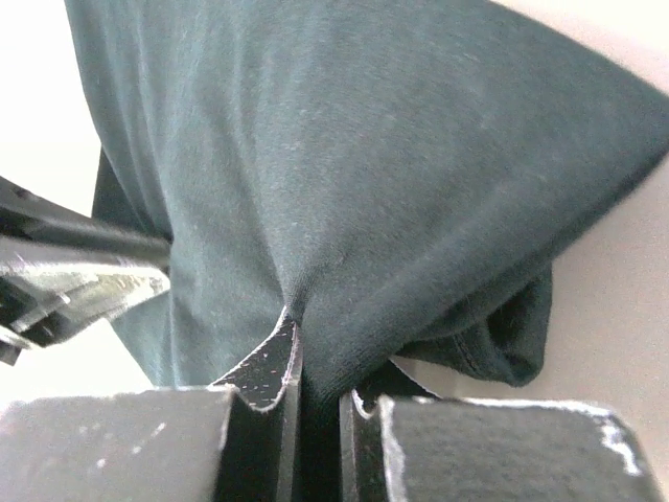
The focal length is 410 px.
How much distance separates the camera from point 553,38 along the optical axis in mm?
88

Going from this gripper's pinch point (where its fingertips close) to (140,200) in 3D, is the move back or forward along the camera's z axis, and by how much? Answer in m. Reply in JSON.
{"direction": "forward", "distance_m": 0.074}

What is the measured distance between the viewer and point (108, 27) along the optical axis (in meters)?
0.196

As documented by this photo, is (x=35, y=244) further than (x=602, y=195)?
Yes

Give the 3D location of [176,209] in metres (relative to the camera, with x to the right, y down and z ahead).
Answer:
(-0.068, -0.019, 0.175)

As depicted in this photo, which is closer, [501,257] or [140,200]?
[501,257]

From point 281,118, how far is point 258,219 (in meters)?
0.037

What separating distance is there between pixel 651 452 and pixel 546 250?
1.99 inches

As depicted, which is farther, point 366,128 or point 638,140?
point 366,128

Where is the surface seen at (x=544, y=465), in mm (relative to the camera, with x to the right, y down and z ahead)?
(16, 16, 30)

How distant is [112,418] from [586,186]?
8.9cm

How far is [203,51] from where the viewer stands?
0.499 feet

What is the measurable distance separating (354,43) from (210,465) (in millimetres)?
108

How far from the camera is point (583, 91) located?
0.279 ft

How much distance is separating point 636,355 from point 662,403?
0.011 m

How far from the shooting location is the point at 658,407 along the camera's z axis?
0.287 ft

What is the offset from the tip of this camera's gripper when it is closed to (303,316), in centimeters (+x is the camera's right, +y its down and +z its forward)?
(-0.5, -0.3, -3.8)

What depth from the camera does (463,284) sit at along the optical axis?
0.088 metres

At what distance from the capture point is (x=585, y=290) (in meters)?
0.094

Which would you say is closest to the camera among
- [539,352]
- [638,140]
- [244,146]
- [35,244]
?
[638,140]

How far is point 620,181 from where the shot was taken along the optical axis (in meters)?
0.081

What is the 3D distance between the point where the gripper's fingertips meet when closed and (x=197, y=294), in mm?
61

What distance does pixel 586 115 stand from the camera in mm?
84

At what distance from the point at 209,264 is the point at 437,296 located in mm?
105

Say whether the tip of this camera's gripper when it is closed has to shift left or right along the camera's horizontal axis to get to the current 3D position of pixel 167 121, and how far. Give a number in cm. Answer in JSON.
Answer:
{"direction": "left", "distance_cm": 6.7}

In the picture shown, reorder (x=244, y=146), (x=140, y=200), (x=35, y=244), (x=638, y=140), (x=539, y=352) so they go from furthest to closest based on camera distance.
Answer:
(x=140, y=200) > (x=35, y=244) > (x=244, y=146) > (x=539, y=352) > (x=638, y=140)

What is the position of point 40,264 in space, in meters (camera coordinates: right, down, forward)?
(-0.139, 0.005, 0.192)
